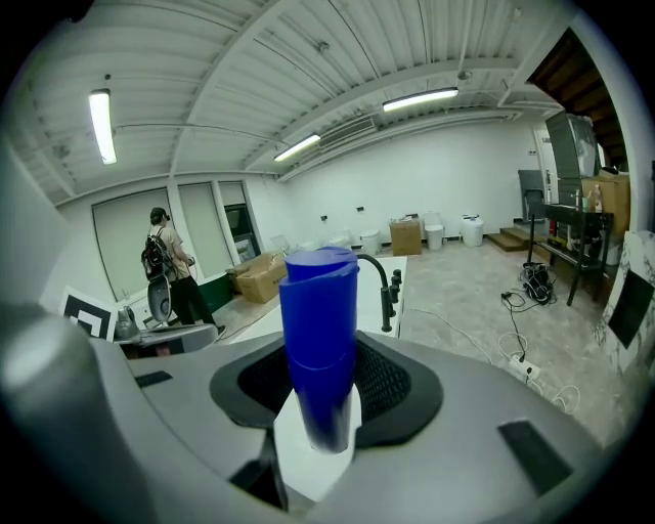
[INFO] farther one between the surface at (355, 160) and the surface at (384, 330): The surface at (355, 160).
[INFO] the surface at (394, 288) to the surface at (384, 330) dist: 0.21 metres.
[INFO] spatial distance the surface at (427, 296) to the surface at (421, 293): 0.10 metres.
